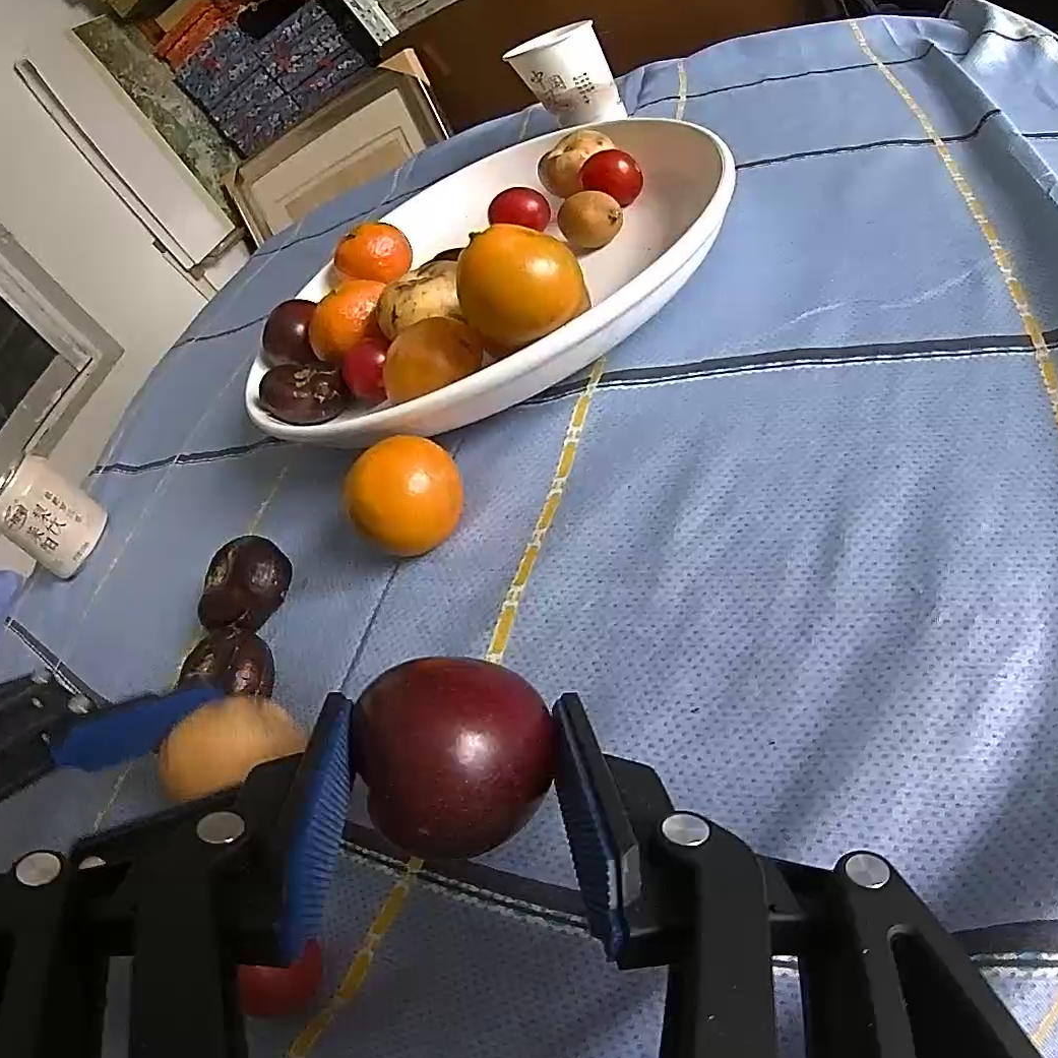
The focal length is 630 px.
The orange at pixel <402, 486> stays put; if you carried the white bowl at pixel <685, 183> there, would you move it right or left across the image? Answer in JSON.
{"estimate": "left"}
The small red fruit at pixel <612, 169>: which way does the orange at pixel <402, 486> have to move to get there, right or left? Answer in JSON.
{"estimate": "right"}
Pick the orange at pixel <402, 486> as your reference: is the pale tan round fruit at pixel <589, 220> to the left or to the right in the frame? Answer in JSON.
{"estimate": "right"}
If the robot picked up the pale tan round fruit at pixel <589, 220> and carried it over to the orange at pixel <402, 486>, would it move up or down in the image? Answer in JSON.
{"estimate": "down"}
